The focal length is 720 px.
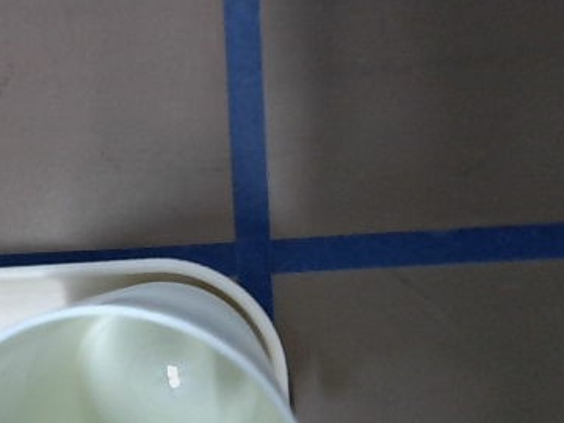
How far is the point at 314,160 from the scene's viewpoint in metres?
0.211

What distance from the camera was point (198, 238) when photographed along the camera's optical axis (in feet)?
0.700

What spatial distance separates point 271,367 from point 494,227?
7.9 cm

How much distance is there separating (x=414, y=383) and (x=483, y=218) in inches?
2.04

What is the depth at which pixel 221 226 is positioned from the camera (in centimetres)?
21.3

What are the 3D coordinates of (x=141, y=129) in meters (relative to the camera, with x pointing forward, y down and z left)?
(0.209, -0.024, 0.041)

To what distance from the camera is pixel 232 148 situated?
210 millimetres

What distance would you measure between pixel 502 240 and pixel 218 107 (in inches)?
3.52

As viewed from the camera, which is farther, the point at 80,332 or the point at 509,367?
the point at 509,367

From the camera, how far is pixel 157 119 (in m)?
0.209

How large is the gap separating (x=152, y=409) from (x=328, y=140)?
0.092 meters

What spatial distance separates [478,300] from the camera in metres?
0.215

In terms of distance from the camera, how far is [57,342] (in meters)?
0.190

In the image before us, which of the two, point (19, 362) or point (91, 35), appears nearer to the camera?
point (19, 362)

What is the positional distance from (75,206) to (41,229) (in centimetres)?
1.3

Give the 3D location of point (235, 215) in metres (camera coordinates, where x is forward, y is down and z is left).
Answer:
(0.212, 0.001, 0.014)

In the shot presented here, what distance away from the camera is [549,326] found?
0.216m

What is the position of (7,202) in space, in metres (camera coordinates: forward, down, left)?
(0.211, -0.003, 0.082)

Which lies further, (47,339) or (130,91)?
(130,91)

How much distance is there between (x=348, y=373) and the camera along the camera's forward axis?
0.708 feet

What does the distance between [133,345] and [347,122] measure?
8.7cm
